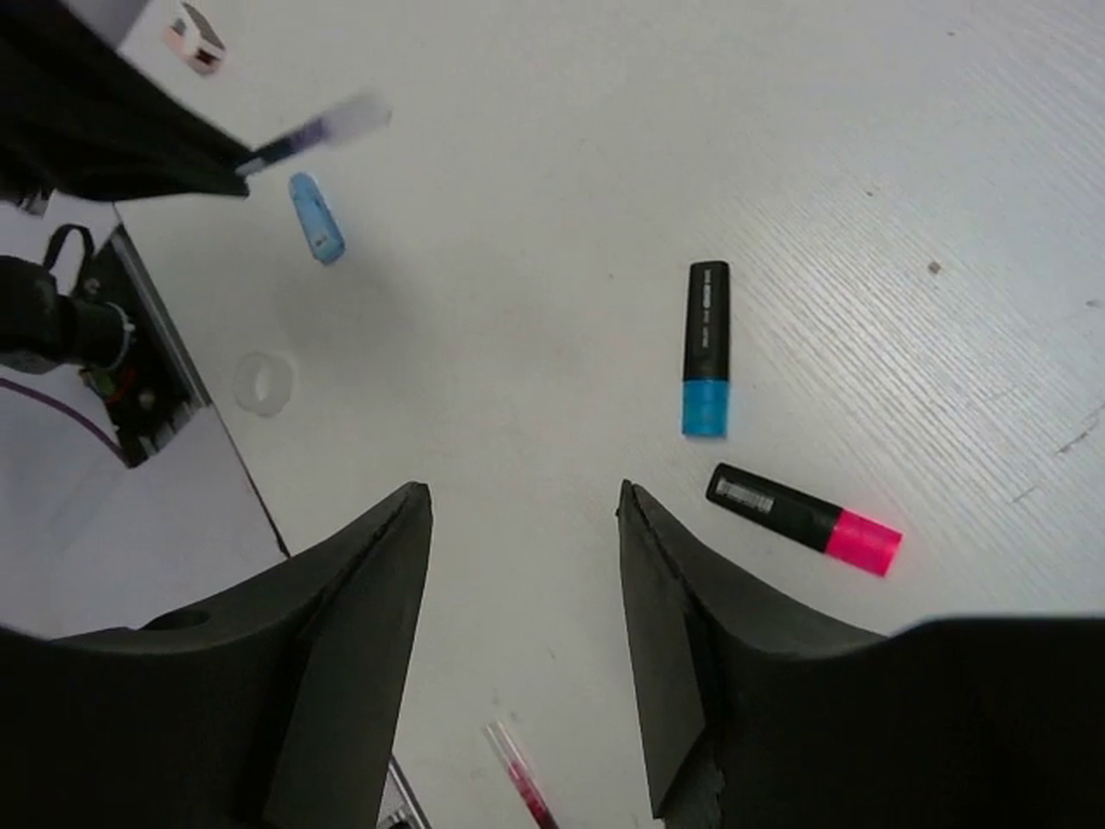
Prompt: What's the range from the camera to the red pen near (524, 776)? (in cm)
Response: The red pen near (524, 776) has a depth from the camera of 45.0 cm.

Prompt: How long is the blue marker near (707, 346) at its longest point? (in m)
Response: The true length of the blue marker near (707, 346), not its pixel size, is 0.104 m.

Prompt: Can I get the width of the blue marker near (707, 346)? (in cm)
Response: The width of the blue marker near (707, 346) is 2.6 cm.

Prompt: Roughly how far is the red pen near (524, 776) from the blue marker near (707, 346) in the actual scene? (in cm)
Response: The blue marker near (707, 346) lies at a distance from the red pen near (524, 776) of about 30.7 cm.

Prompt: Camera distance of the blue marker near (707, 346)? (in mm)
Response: In this image, the depth of the blue marker near (707, 346) is roughly 401 mm.

